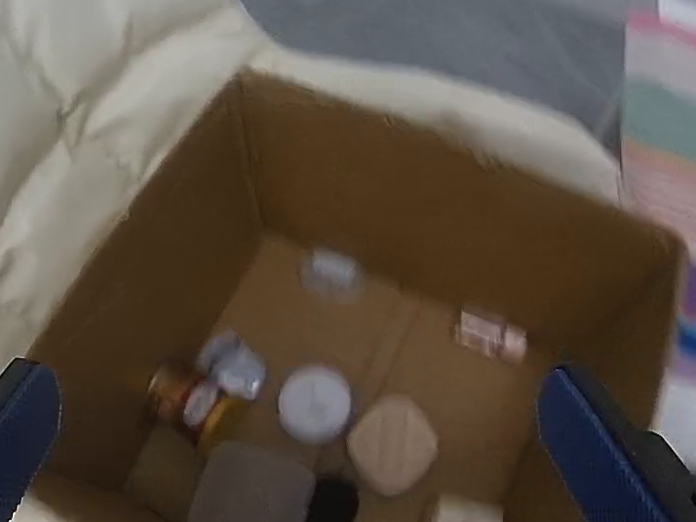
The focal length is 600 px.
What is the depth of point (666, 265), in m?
0.308
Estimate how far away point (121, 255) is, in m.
0.324
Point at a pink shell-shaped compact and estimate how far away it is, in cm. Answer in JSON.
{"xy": [394, 448], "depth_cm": 42.6}
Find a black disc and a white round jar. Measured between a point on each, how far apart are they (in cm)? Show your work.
Black disc: pixel (335, 506), depth ≈ 40.9 cm
White round jar: pixel (316, 404), depth ≈ 44.8 cm
Gap in the image plane ≈ 7.3 cm
Depth gap = 44.8 - 40.9 = 3.9 cm
Total distance = sqrt(gap in the image plane^2 + depth gap^2) = sqrt(7.3^2 + 3.9^2) = 8.3 cm
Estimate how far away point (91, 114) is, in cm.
47.9
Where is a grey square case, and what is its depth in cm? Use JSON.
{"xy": [252, 501], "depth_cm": 40.0}
